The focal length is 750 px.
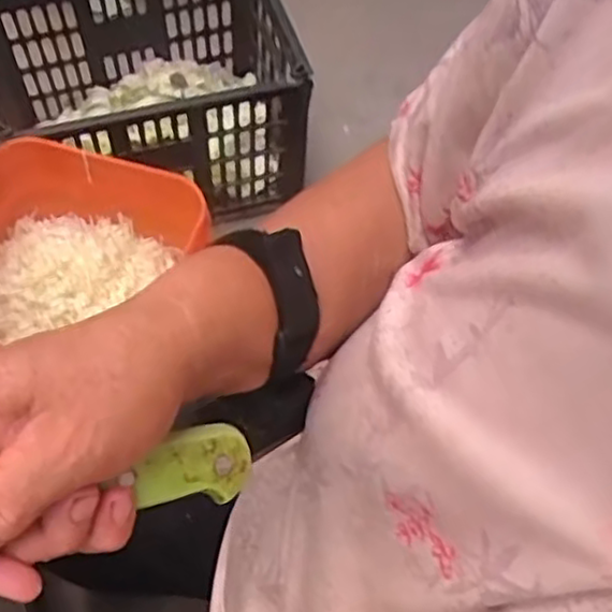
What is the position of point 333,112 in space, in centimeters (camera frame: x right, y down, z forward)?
(4.8, -37.9, 157.9)

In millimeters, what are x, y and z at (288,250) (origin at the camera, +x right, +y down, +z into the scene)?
(-8, -22, 319)

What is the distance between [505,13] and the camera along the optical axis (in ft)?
0.90

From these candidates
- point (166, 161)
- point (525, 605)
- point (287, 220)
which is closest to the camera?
point (525, 605)

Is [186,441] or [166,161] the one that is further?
[166,161]

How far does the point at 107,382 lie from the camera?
0.24m

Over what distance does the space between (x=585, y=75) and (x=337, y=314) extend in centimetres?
13.7

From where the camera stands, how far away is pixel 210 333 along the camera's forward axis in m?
0.28

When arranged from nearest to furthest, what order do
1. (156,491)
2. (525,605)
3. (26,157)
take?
(525,605), (156,491), (26,157)

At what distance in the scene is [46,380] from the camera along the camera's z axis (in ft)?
0.77

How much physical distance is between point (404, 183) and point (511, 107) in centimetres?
9.3

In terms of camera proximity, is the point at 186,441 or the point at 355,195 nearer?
the point at 186,441

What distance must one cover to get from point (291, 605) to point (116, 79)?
1.22 metres

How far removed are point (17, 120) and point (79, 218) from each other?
1.437ft

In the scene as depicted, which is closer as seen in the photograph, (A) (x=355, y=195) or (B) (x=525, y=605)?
(B) (x=525, y=605)

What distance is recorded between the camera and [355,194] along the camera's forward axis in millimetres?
360

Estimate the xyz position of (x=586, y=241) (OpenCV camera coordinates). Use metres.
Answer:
(0.076, -0.016, 0.218)

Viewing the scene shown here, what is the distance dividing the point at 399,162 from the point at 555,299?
157mm

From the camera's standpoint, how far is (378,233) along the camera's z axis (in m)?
0.36

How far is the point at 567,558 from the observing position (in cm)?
20.2

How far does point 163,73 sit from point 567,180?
125.1 cm

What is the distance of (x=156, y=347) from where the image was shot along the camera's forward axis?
0.839ft

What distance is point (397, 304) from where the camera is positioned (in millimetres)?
321
